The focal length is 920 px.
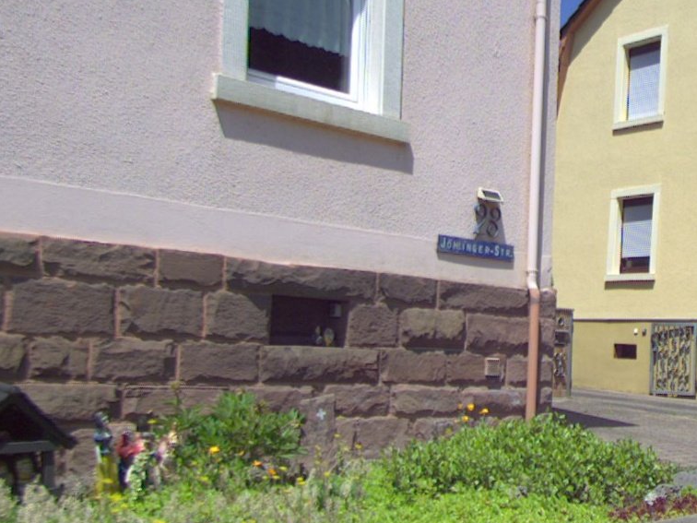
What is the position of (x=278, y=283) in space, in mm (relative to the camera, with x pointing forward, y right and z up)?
(6155, -428, -147)

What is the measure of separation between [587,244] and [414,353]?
11.9 m

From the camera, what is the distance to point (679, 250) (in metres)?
15.9

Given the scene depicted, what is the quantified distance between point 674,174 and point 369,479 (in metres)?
13.0

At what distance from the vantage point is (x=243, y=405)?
5.78m

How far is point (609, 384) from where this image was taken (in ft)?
55.6

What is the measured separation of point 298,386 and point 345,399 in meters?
0.38

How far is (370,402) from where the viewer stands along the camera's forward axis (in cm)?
651

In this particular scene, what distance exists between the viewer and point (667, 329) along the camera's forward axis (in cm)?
1586

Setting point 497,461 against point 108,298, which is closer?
point 497,461

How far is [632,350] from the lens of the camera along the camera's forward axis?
16888mm

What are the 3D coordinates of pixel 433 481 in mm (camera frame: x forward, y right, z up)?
(4508, 421, -1054)

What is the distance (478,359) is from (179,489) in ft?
10.1

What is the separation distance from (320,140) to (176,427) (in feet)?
7.58

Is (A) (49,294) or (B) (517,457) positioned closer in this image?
(B) (517,457)

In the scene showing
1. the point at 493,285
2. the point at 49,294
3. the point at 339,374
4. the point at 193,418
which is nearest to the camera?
the point at 193,418

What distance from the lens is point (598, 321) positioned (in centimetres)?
1730

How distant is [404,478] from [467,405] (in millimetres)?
2485

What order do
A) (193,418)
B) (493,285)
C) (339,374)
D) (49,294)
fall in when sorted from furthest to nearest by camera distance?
1. (493,285)
2. (339,374)
3. (49,294)
4. (193,418)

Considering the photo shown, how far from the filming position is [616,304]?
17.1m

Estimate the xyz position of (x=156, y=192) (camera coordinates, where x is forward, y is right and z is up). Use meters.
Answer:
(5.87, -1.10, 0.38)

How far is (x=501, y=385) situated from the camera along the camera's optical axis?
720 cm

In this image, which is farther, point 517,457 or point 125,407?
point 125,407
